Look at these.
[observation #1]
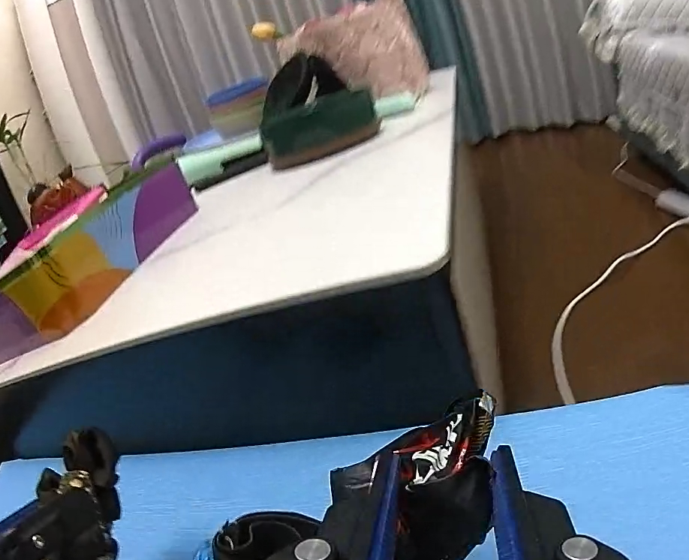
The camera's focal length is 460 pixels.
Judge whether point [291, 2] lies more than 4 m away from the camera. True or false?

False.

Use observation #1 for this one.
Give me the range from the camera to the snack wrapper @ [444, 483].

That's 0.107 m.

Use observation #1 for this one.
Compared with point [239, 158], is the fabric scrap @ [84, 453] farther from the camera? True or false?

False.

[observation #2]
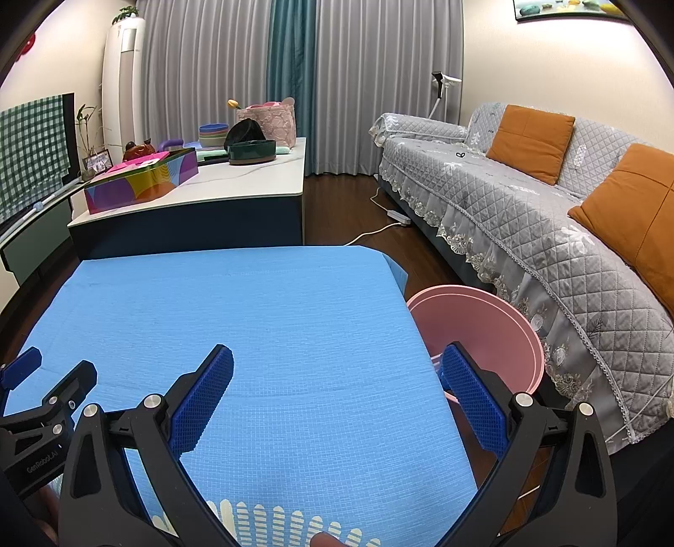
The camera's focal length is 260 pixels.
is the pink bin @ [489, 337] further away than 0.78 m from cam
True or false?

False.

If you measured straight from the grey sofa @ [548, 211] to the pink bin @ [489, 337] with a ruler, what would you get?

Looks like 0.342 m.

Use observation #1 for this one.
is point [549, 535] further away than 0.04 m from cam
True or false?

True.

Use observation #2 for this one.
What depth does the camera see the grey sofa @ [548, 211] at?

0.445 m, roughly.

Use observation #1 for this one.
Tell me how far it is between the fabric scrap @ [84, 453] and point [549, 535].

approx 0.200 m

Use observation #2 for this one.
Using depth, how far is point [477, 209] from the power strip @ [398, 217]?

That's roughly 0.643 m.

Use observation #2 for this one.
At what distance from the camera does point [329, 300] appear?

About 0.344 m.

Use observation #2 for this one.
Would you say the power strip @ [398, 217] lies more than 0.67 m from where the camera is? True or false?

True.

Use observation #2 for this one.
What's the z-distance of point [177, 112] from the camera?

Somewhere near 1.596 m.

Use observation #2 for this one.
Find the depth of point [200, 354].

Close to 0.256 m.

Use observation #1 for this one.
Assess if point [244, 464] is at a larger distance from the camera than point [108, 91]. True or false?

False.

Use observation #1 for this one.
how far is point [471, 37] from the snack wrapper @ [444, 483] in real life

About 1.960 m.

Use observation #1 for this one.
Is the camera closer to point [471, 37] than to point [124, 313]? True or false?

False.

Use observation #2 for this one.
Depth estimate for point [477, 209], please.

I'd estimate 0.687 m.

